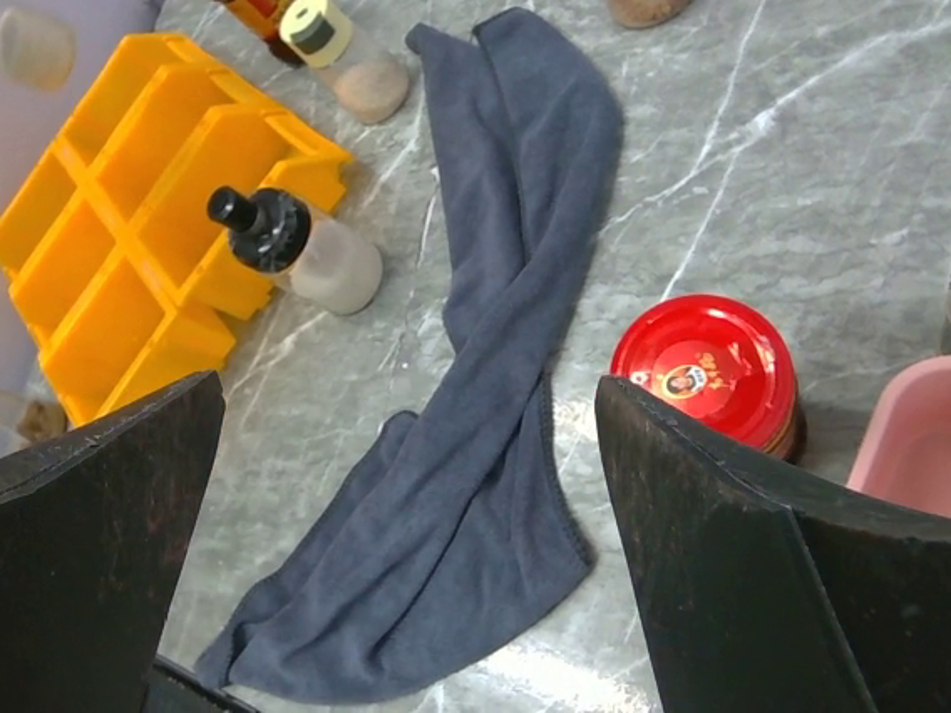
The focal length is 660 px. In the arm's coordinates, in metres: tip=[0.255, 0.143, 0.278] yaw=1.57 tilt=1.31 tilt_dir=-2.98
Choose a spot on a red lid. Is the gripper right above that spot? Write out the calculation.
Red lid: at (707, 353)
Spot straight below the gripper: (680, 501)
Gap right in the picture ≈ 0.046 m
Gap up in the picture ≈ 0.039 m
Picture right, in the arm's axes = (cos(yaw), sin(yaw)) = (cos(1.57), sin(1.57)) = (0.001, 1.000)
Picture up, in the arm's axes = (-sin(yaw), cos(yaw)) = (-1.000, 0.001)
Move = gap right × picture right + gap up × picture up = 0.046 × (0.001, 1.000) + 0.039 × (-1.000, 0.001) = (-0.039, 0.046) m
Target = tip + move = (0.255, 0.143) + (-0.039, 0.046) = (0.216, 0.189) m
Distance to move = √((-0.039)² + 0.046²) = 0.060 m
Lined up (within 0.02 m)? 0.060 ≥ 0.02, so no
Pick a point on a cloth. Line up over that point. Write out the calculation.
Cloth: at (446, 544)
Spot straight below the gripper: (680, 501)
Gap right in the picture ≈ -0.141 m
Gap up in the picture ≈ -0.019 m
Picture right, in the arm's axes = (cos(yaw), sin(yaw)) = (cos(1.57), sin(1.57)) = (0.001, 1.000)
Picture up, in the arm's axes = (-sin(yaw), cos(yaw)) = (-1.000, 0.001)
Move = gap right × picture right + gap up × picture up = -0.141 × (0.001, 1.000) + (-0.019) × (-1.000, 0.001) = (0.019, -0.141) m
Target = tip + move = (0.255, 0.143) + (0.019, -0.141) = (0.274, 0.002) m
Distance to move = √(0.019² + (-0.141)²) = 0.142 m
Lined up before the move (within 0.02 m)? 0.142 ≥ 0.02, so no
